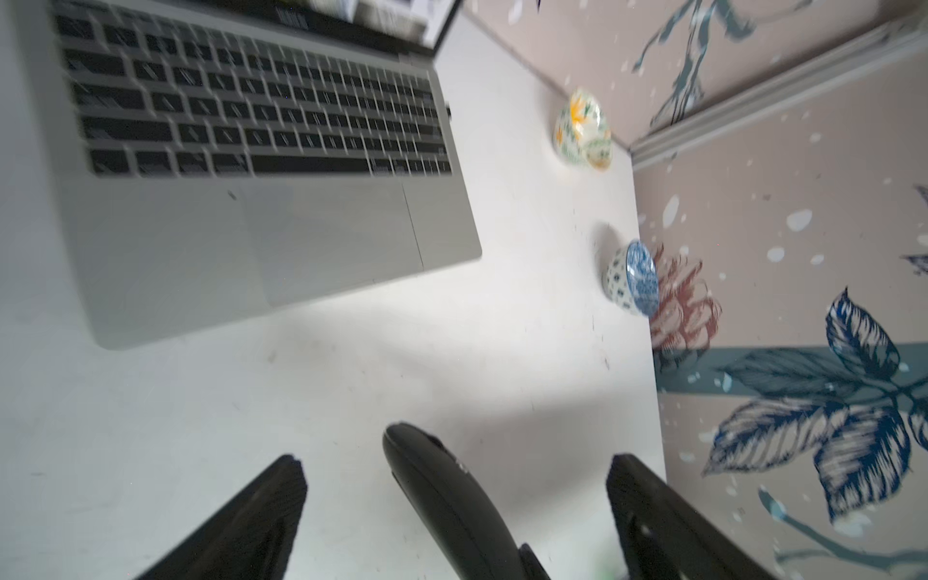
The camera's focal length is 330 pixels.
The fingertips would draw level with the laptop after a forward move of 7.5in.
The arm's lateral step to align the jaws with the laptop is 6.0in to the left.
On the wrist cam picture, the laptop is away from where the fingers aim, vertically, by 2.2in up.
